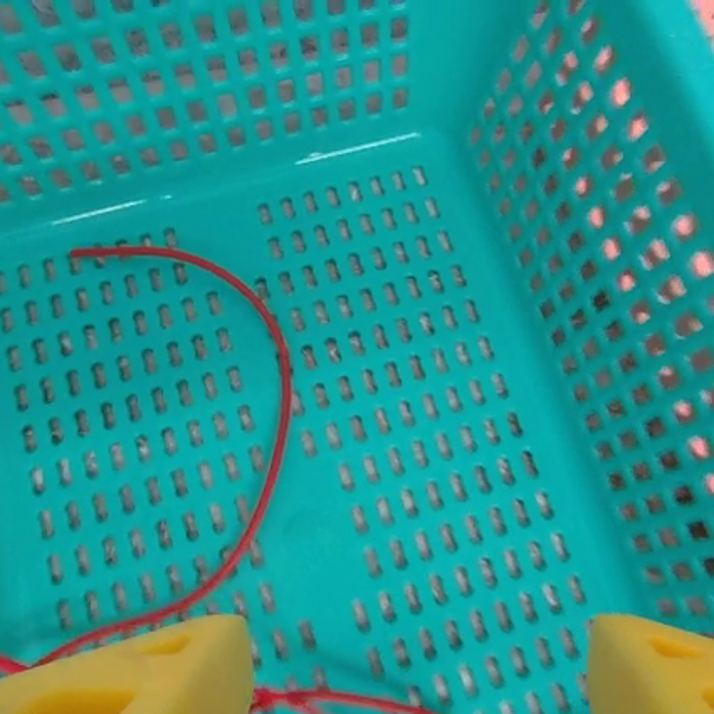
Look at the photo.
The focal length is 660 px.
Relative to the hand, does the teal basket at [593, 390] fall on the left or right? From what I can see, right.
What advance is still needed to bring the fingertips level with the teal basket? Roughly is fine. Roughly 5 in.
